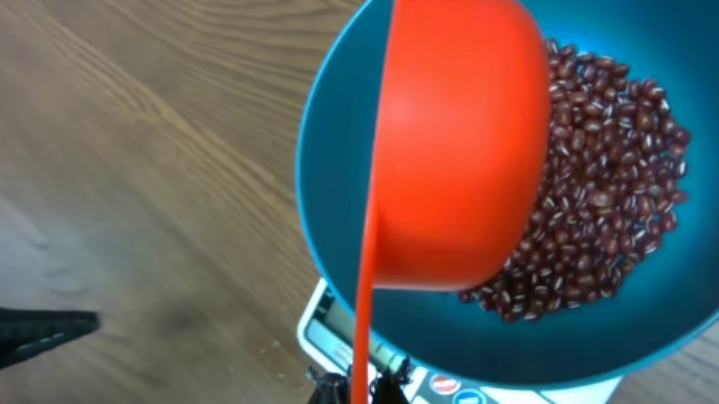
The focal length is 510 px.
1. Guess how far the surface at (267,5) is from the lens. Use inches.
14.8
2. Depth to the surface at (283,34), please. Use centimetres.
36.2
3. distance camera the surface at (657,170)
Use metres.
0.195
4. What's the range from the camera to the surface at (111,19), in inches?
18.1
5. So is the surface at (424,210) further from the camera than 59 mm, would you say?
Yes
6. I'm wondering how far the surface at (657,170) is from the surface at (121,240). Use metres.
0.368
